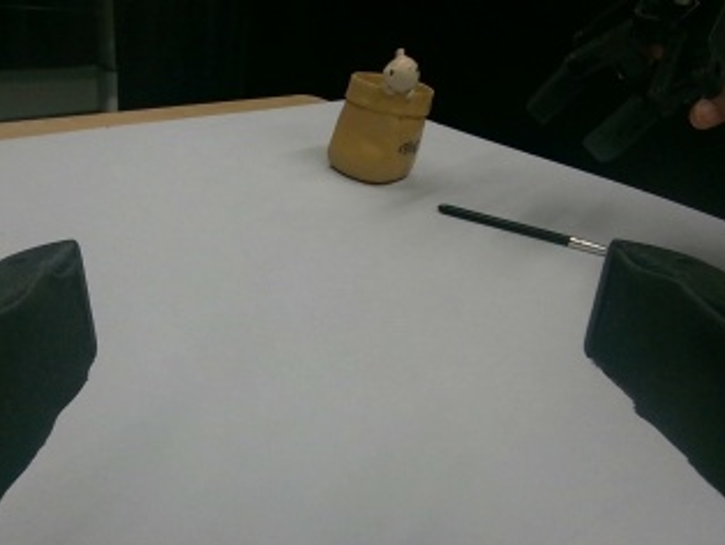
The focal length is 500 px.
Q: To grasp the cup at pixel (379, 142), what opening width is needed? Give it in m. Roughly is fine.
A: The cup at pixel (379, 142): about 0.07 metres.
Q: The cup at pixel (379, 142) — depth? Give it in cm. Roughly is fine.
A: Roughly 41 centimetres from the viewpoint.
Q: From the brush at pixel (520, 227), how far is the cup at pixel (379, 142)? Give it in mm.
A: They're about 132 millimetres apart.
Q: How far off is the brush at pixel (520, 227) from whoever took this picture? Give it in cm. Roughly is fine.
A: Around 40 centimetres.
